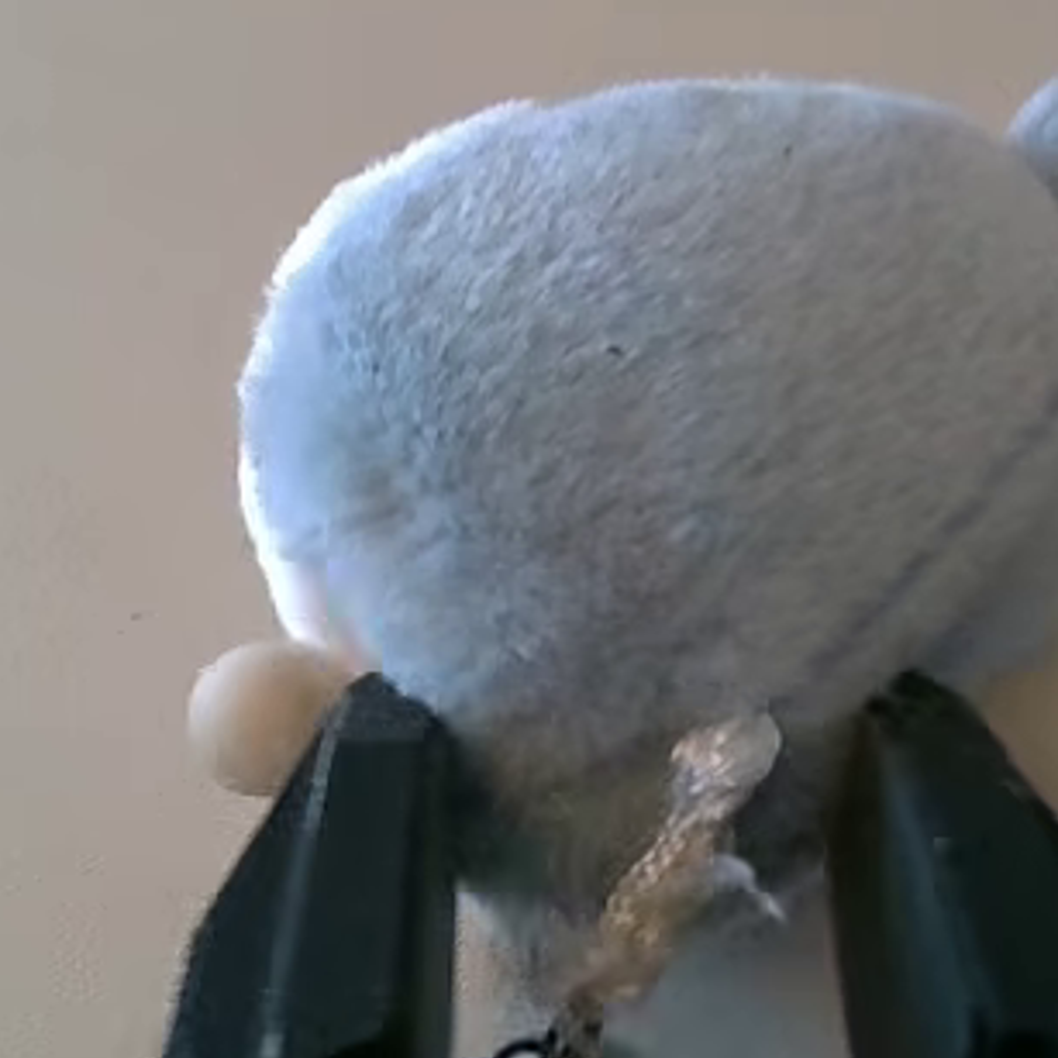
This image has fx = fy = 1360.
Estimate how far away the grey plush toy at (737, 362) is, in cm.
10.9
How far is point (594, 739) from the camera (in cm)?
10.4
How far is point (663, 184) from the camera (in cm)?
10.5
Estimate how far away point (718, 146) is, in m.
0.11
